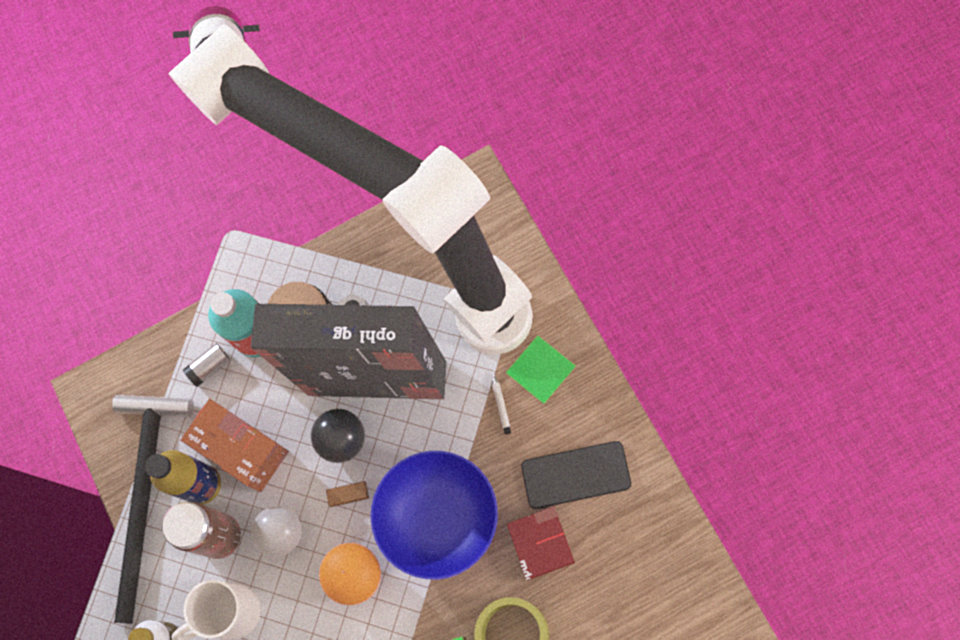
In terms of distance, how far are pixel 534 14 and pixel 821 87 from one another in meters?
0.654

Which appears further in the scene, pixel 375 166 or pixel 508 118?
pixel 508 118

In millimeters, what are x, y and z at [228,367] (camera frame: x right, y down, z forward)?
(-360, 68, 1811)

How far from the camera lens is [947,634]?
95.21 inches

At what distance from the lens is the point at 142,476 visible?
5.764ft

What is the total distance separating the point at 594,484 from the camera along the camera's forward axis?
67.09 inches

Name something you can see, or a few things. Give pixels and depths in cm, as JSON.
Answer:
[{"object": "mug", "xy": [219, 611], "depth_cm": 171.8}, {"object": "box", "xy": [540, 543], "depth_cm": 167.4}]

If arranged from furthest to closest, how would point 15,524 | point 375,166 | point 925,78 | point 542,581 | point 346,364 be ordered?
point 925,78 > point 15,524 > point 542,581 > point 346,364 > point 375,166

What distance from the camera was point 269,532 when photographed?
167.5 cm

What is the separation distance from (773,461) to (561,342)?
3.082ft

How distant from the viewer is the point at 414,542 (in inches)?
67.37

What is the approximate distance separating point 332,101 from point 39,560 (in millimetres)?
1269

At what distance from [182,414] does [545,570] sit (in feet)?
1.816

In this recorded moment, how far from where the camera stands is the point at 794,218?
266.4 cm

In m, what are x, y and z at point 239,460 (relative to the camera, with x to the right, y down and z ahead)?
(-0.324, 0.189, 1.702)

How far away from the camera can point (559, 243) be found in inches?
106.55

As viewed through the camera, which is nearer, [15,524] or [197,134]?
[15,524]

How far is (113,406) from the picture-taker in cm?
178.8
